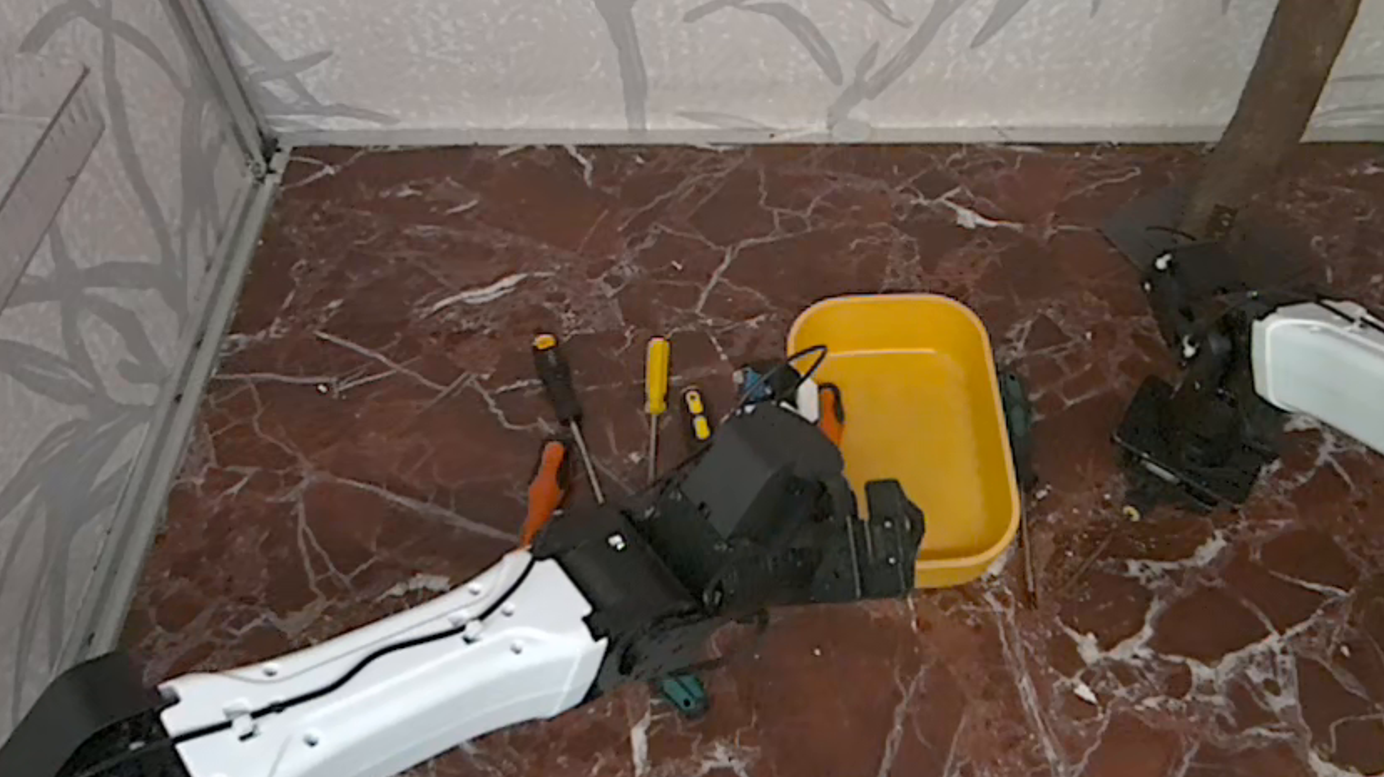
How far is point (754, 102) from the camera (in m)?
1.24
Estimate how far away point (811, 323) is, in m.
1.02
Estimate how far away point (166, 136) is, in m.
1.12
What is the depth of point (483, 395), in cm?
104.2
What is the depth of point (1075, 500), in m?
0.98
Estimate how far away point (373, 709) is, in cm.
48.2
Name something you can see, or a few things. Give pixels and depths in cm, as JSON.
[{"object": "black screwdriver yellow cap", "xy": [547, 355], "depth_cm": 104.7}, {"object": "yellow handle screwdriver", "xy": [657, 361], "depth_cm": 104.8}]
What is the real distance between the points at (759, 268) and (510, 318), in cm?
22.9
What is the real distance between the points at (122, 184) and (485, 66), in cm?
33.6
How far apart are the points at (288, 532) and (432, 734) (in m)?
0.52
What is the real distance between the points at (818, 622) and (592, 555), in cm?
37.3
